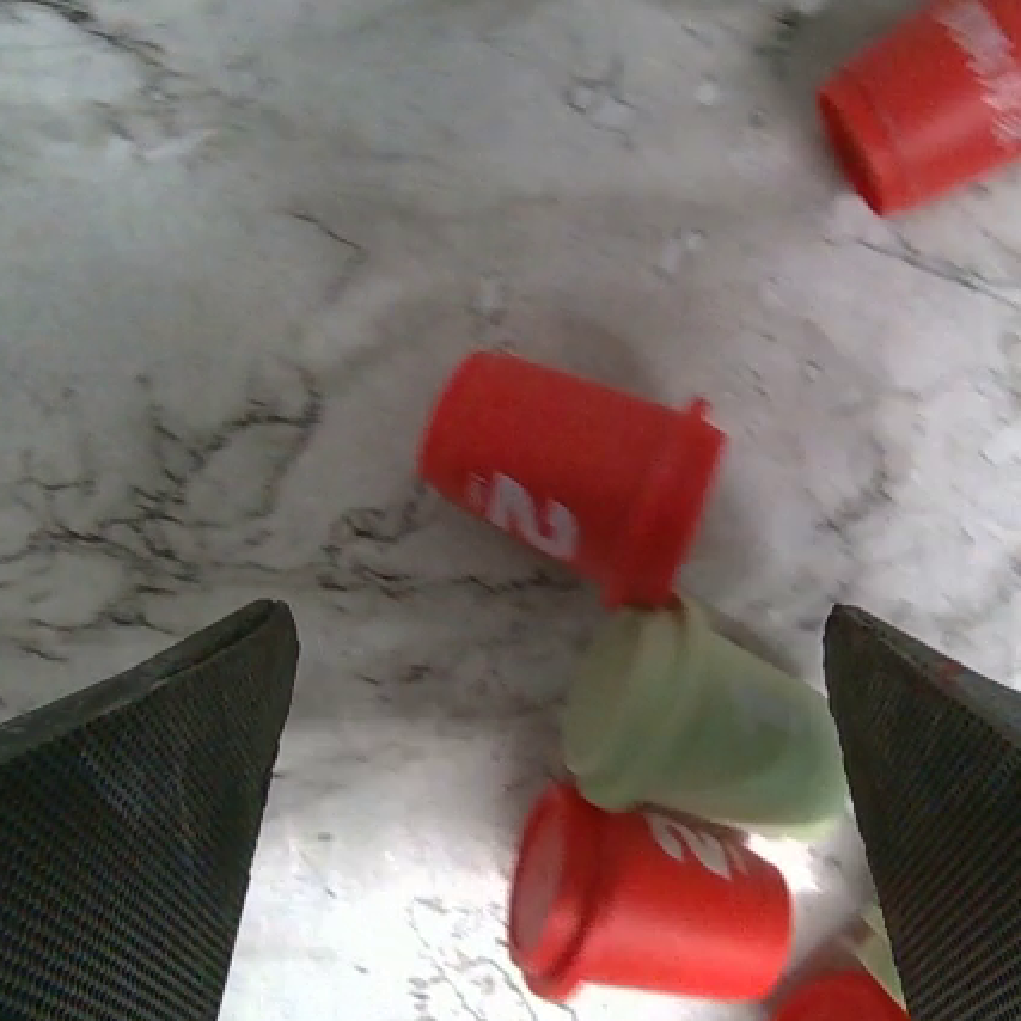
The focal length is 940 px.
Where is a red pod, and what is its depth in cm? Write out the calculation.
Position in the image: (653, 902)
Endpoints: (512, 893), (787, 893)
Apparent size = 787 - 512 = 275 px
True size ≈ 4.6 cm
Depth = focal length · true size / apparent size = 940 · 4.6 / 275 = 15.7 cm
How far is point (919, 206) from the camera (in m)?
0.161
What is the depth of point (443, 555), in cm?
16.8
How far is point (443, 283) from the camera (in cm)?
16.2
